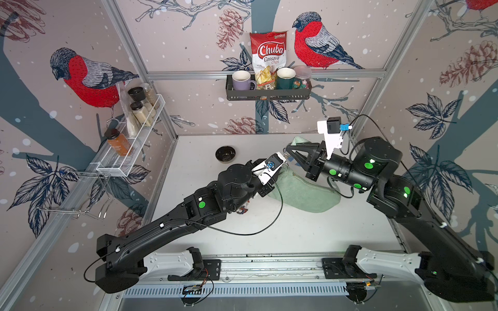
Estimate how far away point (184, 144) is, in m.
1.203
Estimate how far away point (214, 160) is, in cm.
105.6
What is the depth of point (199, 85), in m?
1.028
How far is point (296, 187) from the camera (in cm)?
61.8
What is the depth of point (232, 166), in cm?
42.6
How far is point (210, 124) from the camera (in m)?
1.227
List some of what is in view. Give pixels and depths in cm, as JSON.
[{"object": "brown spice jar", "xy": [151, 94], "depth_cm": 86.1}, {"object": "purple mug", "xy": [241, 80], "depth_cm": 81.6}, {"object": "Chuba cassava chips bag", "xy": [267, 58], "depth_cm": 80.8}, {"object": "green mug", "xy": [286, 79], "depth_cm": 80.9}, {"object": "orange spice jar", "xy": [117, 140], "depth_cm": 66.3}, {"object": "black lid spice jar", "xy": [136, 93], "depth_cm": 78.1}]
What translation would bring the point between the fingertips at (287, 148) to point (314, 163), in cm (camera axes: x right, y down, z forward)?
5.8, 3.8, -4.1
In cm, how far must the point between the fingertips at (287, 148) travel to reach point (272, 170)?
8.2
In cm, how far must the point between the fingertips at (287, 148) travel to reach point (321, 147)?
8.6
